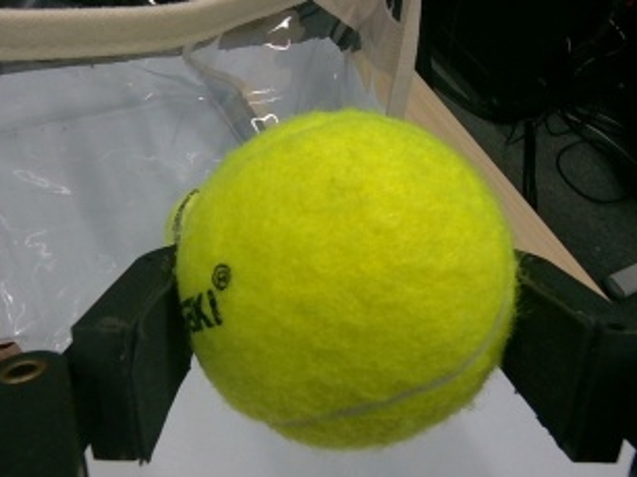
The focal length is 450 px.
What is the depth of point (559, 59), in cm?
139.8
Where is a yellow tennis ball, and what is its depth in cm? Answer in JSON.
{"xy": [345, 260], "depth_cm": 6.7}
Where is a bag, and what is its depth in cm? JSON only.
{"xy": [54, 113], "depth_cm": 35.4}
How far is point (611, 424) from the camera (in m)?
0.069
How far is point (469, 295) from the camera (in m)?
0.068
